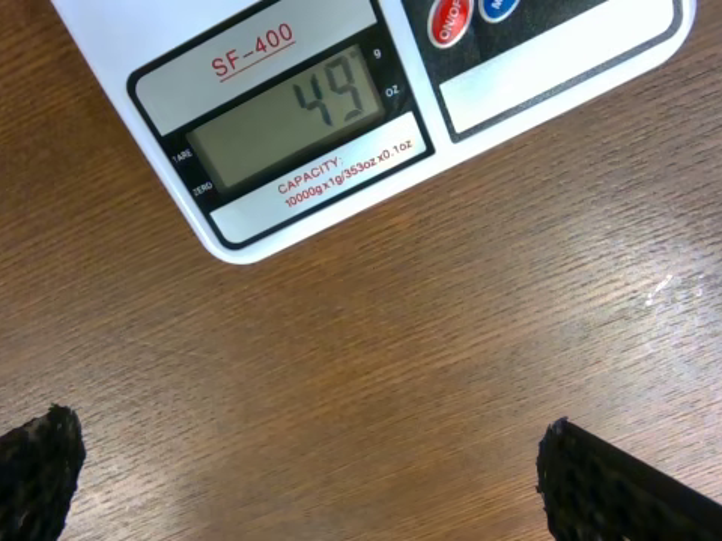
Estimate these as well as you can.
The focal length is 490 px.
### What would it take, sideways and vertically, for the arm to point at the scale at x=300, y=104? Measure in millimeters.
Left by 5 millimeters; up by 55 millimeters

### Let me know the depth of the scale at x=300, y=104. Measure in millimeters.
133 millimeters

